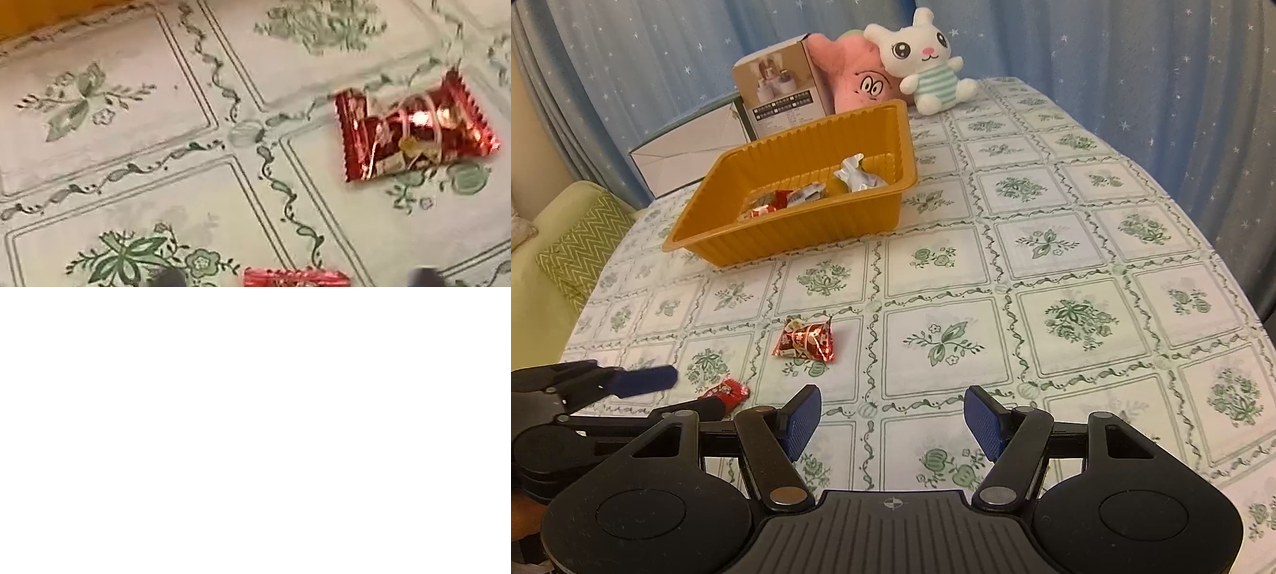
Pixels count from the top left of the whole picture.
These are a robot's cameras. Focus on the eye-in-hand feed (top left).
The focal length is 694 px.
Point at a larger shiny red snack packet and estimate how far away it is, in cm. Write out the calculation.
Location: (413, 124)
Endpoints: (341, 138), (481, 112)
Size in the image = sqrt((481 - 341)^2 + (138 - 112)^2) = 142 px
Real size: about 5.0 cm
Depth = focal length * real size / size in the image = 694 * 5.0 / 142 = 24.4 cm
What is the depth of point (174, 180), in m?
0.232
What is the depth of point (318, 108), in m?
0.253
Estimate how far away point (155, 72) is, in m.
0.266
